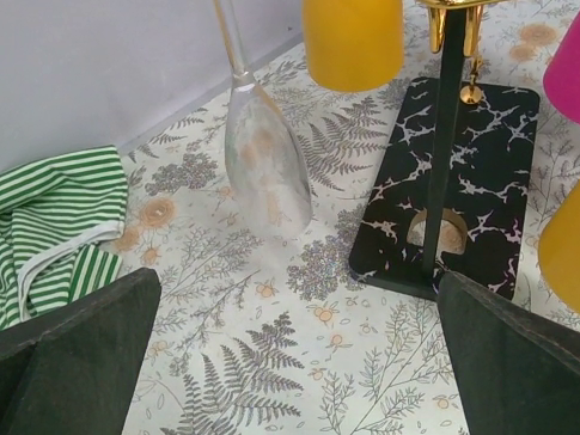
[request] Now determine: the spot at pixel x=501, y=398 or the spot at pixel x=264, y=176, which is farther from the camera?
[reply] the spot at pixel x=264, y=176
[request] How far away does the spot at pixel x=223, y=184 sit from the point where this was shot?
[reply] 51.5 centimetres
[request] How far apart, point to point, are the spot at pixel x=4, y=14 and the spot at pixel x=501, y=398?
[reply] 51.1 centimetres
